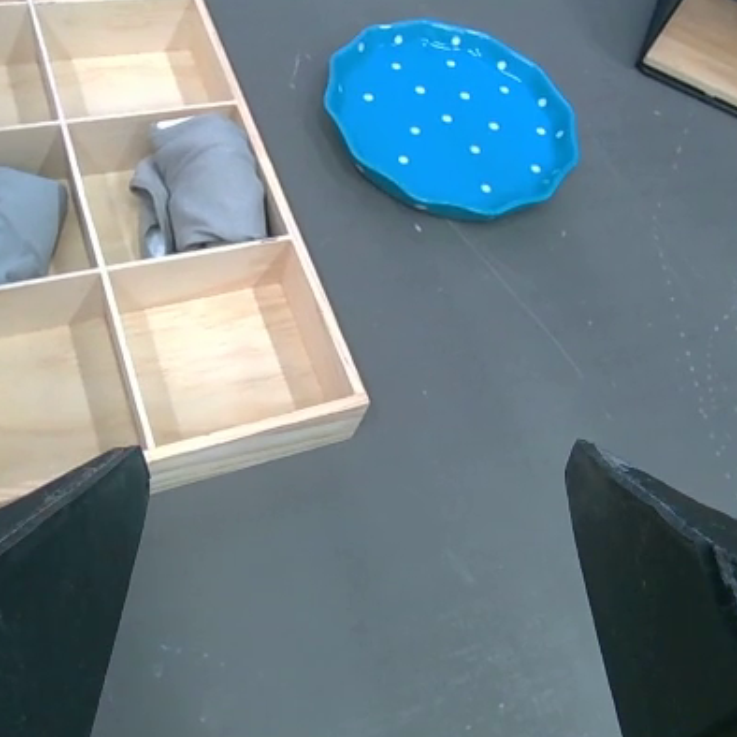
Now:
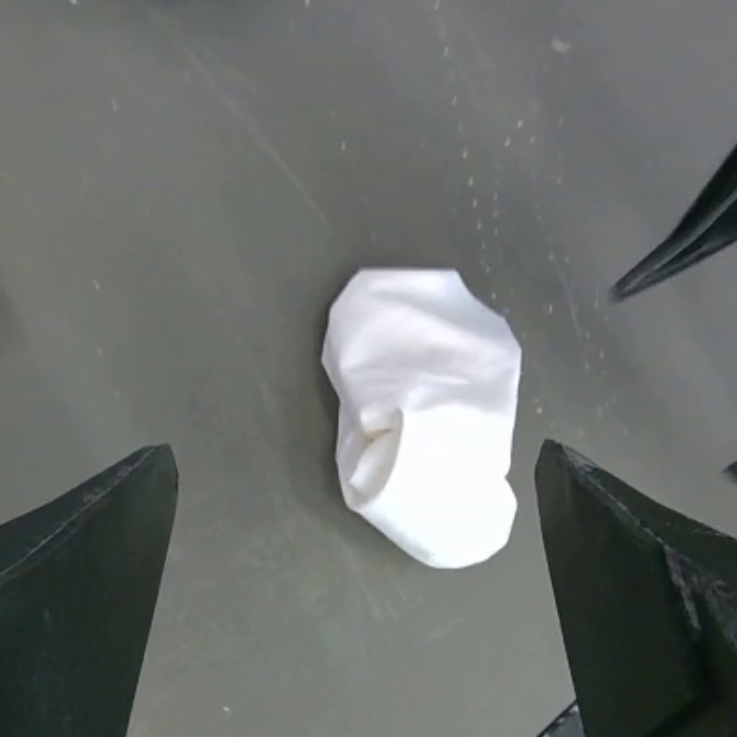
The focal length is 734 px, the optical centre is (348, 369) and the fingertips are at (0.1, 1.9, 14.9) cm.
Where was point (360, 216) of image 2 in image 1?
[603, 369]
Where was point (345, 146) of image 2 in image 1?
[591, 322]
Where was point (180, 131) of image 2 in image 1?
[480, 306]
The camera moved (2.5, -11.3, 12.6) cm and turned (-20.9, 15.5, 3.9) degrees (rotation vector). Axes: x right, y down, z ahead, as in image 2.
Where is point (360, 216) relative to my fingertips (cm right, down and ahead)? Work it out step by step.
In image 1: (603, 369)
Lens distortion: small
With the camera's turn undone = (603, 369) rotated by (20.9, -15.5, -3.9) degrees = (393, 84)
Shift in y = 84 − 216 = -132 px
Pixels from centre = 84 − 369 = -285 px
Depth = (focal length × move down − pixels from centre × move ahead) / shift = (734 × (-11.3) − (-285) × 12.6) / (-132) = (-8294.2 − (-3591)) / (-132) = -4703.2 / (-132) = 35.6 cm
Right of the camera = (x − centre x) × depth / focal length = (360 − 348) × 35.6 / 734 = 0.6 cm
Down from the camera = (y − centre y) × depth / focal length = (216 − 369) × 35.6 / 734 = -7.4 cm
Offset = (right, down, depth) − fingertips = (0.6, -7.4, 35.6) − (0.1, 1.9, 14.9) = (0.5, -9.3, 20.7) cm
Between the fingers? no
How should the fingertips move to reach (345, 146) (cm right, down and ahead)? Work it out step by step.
In image 1: (591, 322)
Lens distortion: small
With the camera's turn undone = (591, 322) rotated by (20.9, -15.5, -3.9) degrees = (382, 31)
Shift in y = 31 − 146 = -115 px
Pixels from centre = 31 − 369 = -338 px
Depth = (focal length × move down − pixels from centre × move ahead) / shift = (734 × (-11.3) − (-338) × 12.6) / (-115) = (-8294.2 − (-4258.8)) / (-115) = -4035.4 / (-115) = 35.1 cm
Right of the camera = (x − centre x) × depth / focal length = (345 − 348) × 35.1 / 734 = -0.1 cm
Down from the camera = (y − centre y) × depth / focal length = (146 − 369) × 35.1 / 734 = -10.7 cm
Offset = (right, down, depth) − fingertips = (-0.1, -10.7, 35.1) − (0.1, 1.9, 14.9) = (-0.2, -12.6, 20.2) cm
Between the fingers? no
